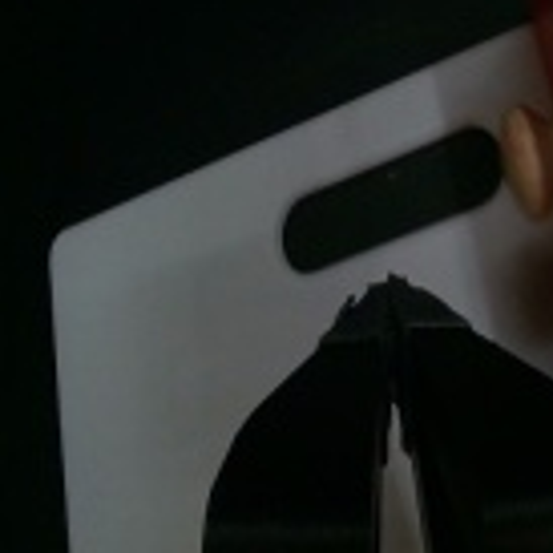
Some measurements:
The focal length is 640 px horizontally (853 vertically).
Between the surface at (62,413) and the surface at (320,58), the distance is six inches.
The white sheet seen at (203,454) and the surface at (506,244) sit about five inches from each other.
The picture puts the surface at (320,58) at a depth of ten inches.
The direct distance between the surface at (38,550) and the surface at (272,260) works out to five inches.
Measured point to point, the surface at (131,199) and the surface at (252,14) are three inches apart.
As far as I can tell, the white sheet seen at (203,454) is nine inches from the camera.
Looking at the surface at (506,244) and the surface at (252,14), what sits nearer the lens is the surface at (506,244).
